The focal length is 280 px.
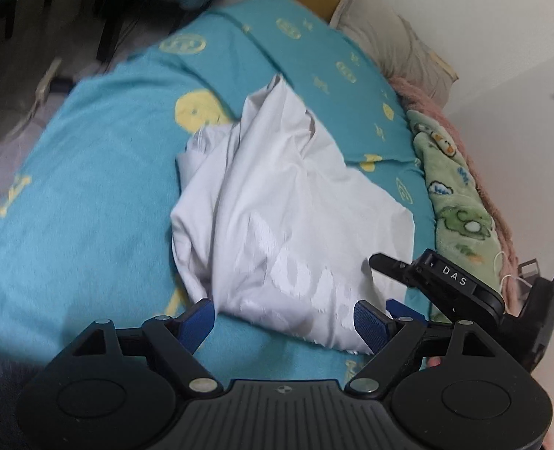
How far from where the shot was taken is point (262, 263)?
0.664 feet

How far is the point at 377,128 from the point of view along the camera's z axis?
0.63 m

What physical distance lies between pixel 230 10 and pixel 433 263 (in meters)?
0.64

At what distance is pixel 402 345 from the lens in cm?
7.6

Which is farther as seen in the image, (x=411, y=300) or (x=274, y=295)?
(x=411, y=300)

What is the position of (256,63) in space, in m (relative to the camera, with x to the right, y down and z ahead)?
(-0.036, -0.274, 0.408)

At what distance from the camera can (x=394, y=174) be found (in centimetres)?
61.3

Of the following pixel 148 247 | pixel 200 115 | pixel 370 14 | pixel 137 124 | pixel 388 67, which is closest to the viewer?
pixel 148 247

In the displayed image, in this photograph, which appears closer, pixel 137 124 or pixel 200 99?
pixel 137 124

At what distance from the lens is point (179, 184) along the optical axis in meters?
0.24

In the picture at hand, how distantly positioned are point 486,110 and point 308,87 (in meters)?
1.20

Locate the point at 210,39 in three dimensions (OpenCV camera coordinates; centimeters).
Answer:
(-11.4, -31.4, 37.9)

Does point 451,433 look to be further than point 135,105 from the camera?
No

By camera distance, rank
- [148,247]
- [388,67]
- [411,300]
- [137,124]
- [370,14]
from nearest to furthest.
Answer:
[148,247]
[137,124]
[411,300]
[370,14]
[388,67]

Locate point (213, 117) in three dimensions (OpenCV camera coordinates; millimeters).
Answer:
(-73, -122, 291)

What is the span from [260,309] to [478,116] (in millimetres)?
1507

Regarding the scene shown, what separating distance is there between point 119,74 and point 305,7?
978 millimetres

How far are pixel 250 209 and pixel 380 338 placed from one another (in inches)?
5.56

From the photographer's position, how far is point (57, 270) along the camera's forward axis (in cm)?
15.1

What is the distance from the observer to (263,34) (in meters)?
0.48

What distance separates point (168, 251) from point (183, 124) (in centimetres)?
14.1

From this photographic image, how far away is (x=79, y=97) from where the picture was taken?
21.2cm

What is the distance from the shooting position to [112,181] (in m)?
0.20
